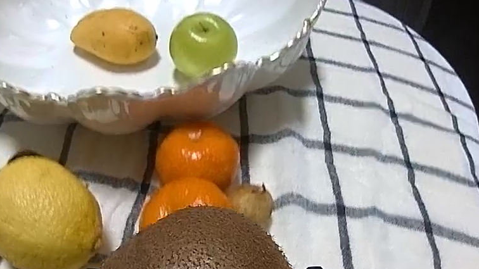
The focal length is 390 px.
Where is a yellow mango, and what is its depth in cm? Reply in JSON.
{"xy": [113, 35], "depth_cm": 26.7}
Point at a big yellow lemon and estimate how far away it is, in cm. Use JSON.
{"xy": [42, 216], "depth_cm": 15.6}
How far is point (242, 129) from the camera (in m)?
0.261
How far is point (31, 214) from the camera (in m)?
0.156
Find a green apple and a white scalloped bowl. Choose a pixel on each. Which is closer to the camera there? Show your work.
Green apple: at (203, 45), depth: about 24.9 cm
White scalloped bowl: at (19, 34), depth: about 30.0 cm
Comparison: 24.9 < 30.0
Closer to the camera: green apple
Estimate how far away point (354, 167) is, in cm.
24.2
